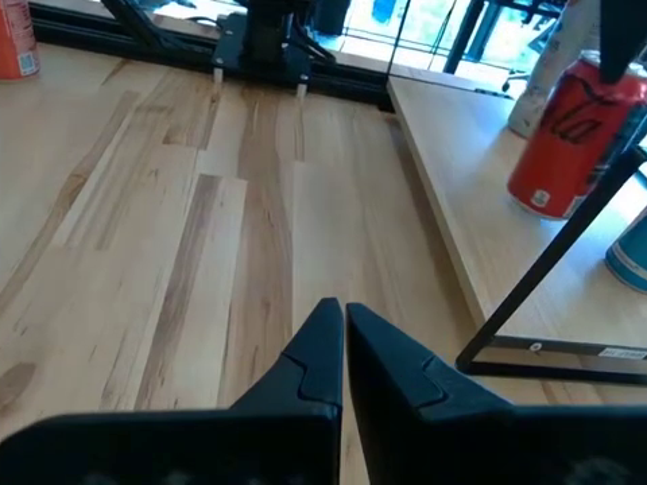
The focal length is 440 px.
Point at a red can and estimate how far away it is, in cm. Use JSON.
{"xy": [595, 112], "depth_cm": 31.6}
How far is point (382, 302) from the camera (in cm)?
33.4
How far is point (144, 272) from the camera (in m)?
0.31
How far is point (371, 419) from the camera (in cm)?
7.8
